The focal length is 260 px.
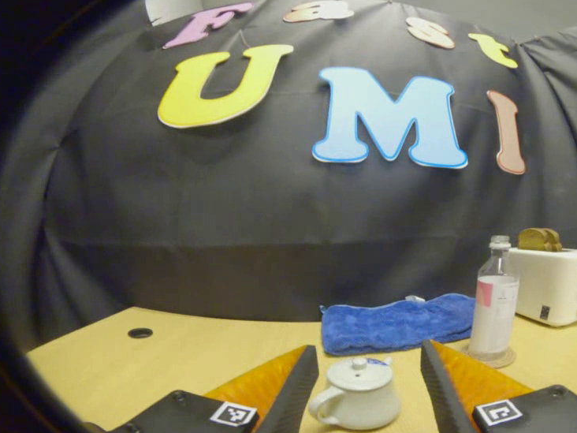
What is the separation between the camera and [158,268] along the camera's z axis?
53.9 cm

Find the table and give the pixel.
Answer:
(178, 350)

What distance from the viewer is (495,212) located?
47.4cm

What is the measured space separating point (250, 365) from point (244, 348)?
0.067 m

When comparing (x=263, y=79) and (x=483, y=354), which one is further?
(x=263, y=79)

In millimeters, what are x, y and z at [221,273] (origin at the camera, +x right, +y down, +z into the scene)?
(-153, 134, 531)

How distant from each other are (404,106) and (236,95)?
16.28 inches

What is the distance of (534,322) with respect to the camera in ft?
0.896

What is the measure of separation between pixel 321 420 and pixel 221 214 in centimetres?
46.4

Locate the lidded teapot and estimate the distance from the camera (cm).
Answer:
[358, 395], 15.6 cm

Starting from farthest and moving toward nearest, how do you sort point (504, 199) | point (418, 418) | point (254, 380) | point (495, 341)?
1. point (504, 199)
2. point (495, 341)
3. point (418, 418)
4. point (254, 380)

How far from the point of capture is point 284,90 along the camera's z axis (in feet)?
1.899

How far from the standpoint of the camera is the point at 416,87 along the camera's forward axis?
533 millimetres

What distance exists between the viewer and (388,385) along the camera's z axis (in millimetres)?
162

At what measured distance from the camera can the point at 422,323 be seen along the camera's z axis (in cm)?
36.6

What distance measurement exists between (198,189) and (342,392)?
51.3 centimetres

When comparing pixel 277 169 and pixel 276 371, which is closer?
pixel 276 371

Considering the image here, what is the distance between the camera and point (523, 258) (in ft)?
1.144

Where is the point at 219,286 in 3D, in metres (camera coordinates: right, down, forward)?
(-0.163, 0.169, 0.532)
